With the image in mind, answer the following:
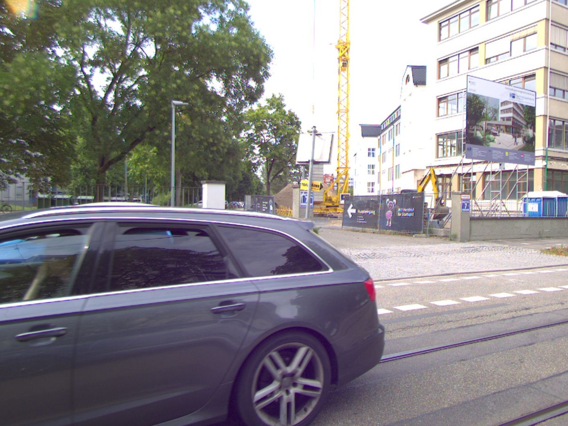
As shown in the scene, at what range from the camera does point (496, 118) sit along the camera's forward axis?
19149 millimetres

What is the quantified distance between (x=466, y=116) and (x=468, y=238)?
5116 mm

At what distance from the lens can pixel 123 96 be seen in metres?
17.8

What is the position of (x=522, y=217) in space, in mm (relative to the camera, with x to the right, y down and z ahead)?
(11019, 181, 19340)

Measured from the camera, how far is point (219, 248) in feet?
9.05

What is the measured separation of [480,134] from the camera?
1867cm

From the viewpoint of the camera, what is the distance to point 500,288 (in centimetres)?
755

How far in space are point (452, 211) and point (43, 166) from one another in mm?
16524

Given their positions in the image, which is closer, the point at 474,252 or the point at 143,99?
the point at 474,252

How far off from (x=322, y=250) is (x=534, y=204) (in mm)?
22850

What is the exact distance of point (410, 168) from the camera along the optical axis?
191 ft

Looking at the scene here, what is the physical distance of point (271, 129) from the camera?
136 feet

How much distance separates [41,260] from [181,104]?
13.9 metres

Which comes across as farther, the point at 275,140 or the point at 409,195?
the point at 275,140

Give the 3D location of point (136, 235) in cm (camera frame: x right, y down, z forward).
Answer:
(-86, 13, 258)

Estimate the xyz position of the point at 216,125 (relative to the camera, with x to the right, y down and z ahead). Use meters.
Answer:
(-2.87, -3.64, 18.58)

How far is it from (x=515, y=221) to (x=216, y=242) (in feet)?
64.6

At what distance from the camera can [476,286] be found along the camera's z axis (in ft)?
25.4

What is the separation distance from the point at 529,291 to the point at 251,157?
36397mm

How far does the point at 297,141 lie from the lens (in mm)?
9761

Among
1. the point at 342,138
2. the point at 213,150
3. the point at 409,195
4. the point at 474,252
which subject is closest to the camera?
the point at 474,252

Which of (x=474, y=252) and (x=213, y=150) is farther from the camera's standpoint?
(x=213, y=150)

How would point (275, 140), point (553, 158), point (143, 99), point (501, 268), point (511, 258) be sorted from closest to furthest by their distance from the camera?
1. point (501, 268)
2. point (511, 258)
3. point (143, 99)
4. point (553, 158)
5. point (275, 140)
